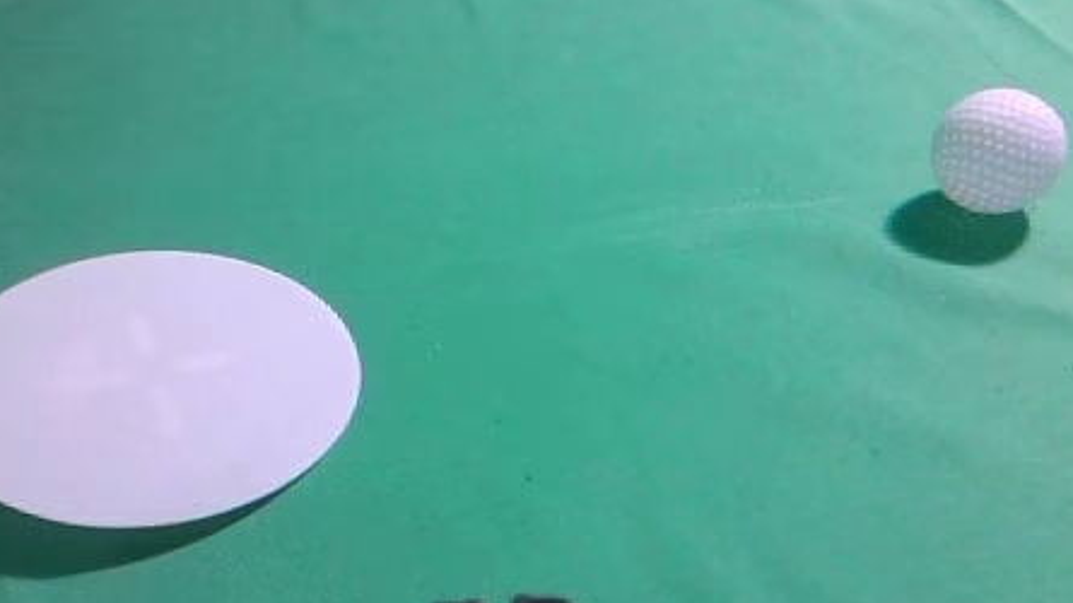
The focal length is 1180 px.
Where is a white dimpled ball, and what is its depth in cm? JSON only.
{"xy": [999, 148], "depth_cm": 37.2}
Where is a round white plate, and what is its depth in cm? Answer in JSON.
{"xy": [141, 389], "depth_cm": 34.1}
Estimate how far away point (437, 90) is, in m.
0.49
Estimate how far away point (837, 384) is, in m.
0.34
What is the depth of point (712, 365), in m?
0.35
